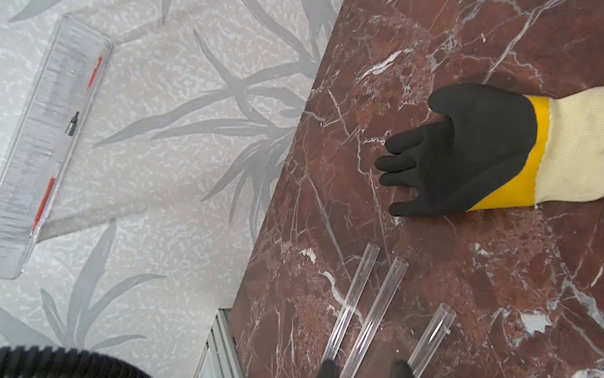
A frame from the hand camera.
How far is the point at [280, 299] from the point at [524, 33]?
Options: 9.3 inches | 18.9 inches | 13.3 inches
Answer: 18.9 inches
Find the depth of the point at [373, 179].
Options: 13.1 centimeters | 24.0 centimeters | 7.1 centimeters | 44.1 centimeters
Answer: 44.1 centimeters
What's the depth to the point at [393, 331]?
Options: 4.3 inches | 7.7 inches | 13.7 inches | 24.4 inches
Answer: 13.7 inches
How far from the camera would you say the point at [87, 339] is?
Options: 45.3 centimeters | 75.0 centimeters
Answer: 75.0 centimeters
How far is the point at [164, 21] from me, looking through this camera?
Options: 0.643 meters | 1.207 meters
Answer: 0.643 meters
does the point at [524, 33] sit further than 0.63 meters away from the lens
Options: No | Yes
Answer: No
